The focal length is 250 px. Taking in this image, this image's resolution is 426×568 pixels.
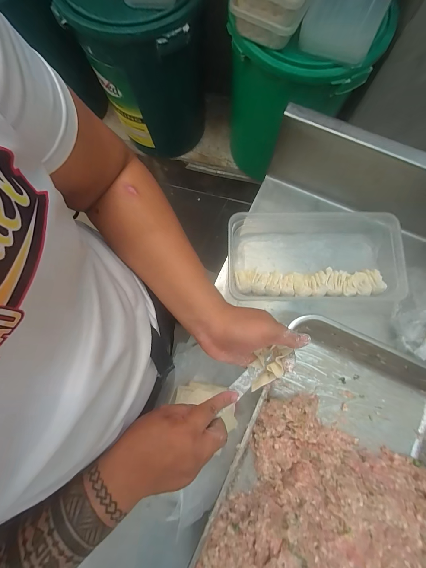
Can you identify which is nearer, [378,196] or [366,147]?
[366,147]

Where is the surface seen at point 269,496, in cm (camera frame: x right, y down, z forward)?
(9.2, 34.7, 41.3)

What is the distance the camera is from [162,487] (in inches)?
10.98

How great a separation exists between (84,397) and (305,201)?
1.749 ft

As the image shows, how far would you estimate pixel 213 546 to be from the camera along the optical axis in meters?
0.38

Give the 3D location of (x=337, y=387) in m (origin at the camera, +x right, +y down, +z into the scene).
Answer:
(0.230, 0.191, 0.466)

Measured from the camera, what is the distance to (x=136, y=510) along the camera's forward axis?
16.99 inches

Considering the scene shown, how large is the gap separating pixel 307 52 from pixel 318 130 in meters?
0.44

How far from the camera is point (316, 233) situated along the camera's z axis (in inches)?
20.43

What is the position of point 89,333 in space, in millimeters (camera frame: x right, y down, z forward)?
(-113, 46, 231)

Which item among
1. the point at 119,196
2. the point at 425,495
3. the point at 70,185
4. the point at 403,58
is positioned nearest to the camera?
the point at 70,185

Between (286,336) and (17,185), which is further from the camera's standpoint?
(286,336)

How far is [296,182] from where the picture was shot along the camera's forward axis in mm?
536

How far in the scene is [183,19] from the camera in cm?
65.8

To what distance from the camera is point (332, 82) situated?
65.4 cm

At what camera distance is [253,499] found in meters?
0.42

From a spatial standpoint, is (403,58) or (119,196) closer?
(119,196)

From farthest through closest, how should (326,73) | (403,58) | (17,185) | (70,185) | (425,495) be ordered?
(403,58)
(326,73)
(425,495)
(70,185)
(17,185)

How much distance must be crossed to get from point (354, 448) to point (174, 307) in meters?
0.42

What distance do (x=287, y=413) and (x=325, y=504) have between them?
0.434ft

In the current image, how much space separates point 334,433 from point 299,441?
0.220 ft

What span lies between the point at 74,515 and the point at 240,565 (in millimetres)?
275

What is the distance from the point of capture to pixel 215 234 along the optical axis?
4.839 ft
